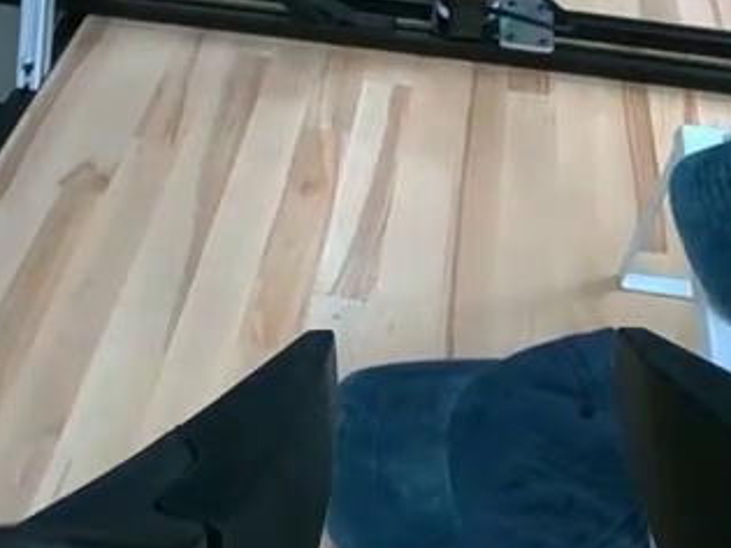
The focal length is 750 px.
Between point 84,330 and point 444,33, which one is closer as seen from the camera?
point 84,330

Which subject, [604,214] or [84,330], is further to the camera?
[604,214]

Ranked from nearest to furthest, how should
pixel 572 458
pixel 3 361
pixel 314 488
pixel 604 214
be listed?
1. pixel 314 488
2. pixel 572 458
3. pixel 3 361
4. pixel 604 214

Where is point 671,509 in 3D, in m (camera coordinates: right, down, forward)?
(0.036, 0.028, 0.087)

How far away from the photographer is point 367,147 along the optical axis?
2.094 feet

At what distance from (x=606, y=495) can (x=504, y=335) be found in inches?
5.19

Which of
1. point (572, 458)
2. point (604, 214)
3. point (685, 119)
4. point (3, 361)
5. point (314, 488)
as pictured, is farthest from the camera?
point (685, 119)

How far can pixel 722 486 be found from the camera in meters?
0.07

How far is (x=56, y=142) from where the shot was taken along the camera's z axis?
0.63 meters

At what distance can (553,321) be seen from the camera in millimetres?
541

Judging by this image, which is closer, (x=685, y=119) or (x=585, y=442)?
(x=585, y=442)

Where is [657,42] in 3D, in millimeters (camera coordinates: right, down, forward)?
(289, -228, 715)

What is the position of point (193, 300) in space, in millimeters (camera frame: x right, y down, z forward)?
(-120, 18, 546)

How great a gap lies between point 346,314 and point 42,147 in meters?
0.30

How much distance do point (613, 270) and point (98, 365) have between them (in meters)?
0.38

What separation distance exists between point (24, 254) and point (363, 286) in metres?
0.25

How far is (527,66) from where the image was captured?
2.297 ft

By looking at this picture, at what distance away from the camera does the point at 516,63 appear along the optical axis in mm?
703

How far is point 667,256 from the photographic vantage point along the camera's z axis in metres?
0.58

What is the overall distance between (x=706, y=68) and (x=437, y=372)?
1.429 ft

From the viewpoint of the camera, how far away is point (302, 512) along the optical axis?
87 millimetres

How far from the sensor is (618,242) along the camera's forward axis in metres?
0.58

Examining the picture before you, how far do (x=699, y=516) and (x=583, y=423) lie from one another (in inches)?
15.09
